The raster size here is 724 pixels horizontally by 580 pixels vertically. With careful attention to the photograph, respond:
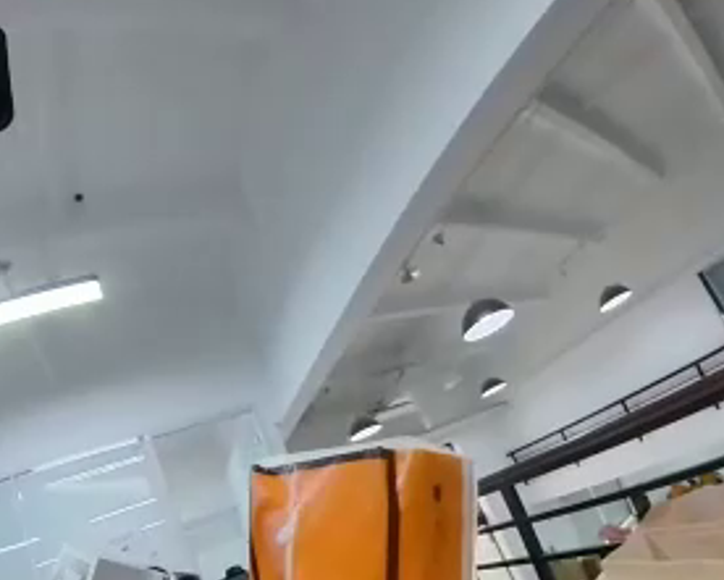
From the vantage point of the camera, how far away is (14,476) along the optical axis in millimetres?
2351

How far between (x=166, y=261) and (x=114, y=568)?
3.539m

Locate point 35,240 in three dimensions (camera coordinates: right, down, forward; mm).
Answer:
(-2433, -556, 2655)

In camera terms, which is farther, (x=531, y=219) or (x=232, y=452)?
(x=531, y=219)

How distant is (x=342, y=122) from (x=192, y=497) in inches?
119.12

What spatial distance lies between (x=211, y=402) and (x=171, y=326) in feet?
2.851

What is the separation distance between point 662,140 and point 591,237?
1.720 metres

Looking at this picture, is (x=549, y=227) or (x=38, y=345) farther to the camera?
(x=549, y=227)

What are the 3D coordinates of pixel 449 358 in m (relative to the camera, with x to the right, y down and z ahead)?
(1.480, 1.095, 6.534)

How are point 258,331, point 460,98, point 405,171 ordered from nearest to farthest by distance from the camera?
point 460,98 < point 405,171 < point 258,331

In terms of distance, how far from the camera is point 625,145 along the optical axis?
14.969ft

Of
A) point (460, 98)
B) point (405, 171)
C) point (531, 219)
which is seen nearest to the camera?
point (460, 98)

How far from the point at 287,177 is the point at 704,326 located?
6.101 metres

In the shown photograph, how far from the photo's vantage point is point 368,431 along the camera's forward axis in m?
5.626

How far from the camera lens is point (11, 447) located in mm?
2471

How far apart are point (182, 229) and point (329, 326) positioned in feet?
5.181

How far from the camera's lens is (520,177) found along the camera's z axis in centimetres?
440.7

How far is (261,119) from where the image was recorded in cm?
296.6

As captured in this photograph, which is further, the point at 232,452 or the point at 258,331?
the point at 258,331

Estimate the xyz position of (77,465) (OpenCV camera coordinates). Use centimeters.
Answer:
(-237.5, 125.2, 261.2)

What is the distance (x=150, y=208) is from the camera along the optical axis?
3037 millimetres

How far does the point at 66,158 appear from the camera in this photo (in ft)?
8.048

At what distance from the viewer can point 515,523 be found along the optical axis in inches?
56.82
